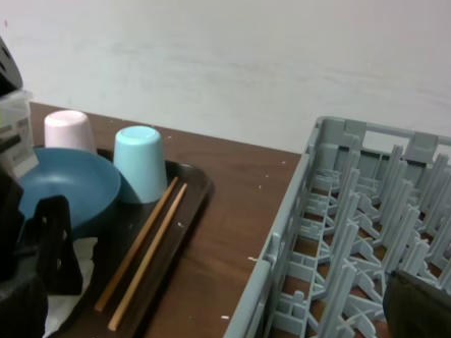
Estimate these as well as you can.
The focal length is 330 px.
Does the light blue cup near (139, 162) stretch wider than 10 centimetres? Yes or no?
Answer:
No
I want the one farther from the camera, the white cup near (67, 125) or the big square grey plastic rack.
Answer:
The white cup
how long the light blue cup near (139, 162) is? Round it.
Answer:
10 centimetres
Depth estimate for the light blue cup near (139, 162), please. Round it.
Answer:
41 centimetres
